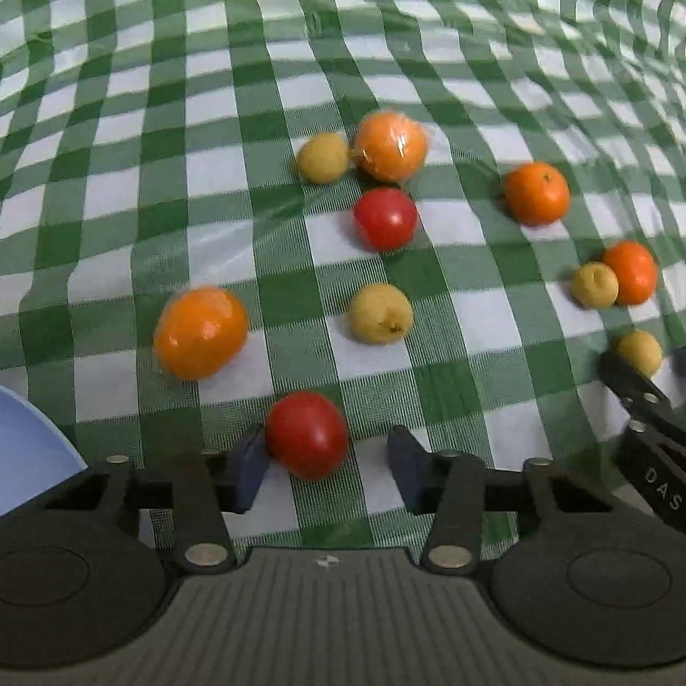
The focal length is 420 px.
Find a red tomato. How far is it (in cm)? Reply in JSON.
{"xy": [307, 433], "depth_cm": 14.4}
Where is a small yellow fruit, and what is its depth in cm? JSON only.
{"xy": [640, 350], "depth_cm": 17.3}
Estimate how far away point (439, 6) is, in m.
0.271
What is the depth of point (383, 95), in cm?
23.8
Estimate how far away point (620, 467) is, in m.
0.132
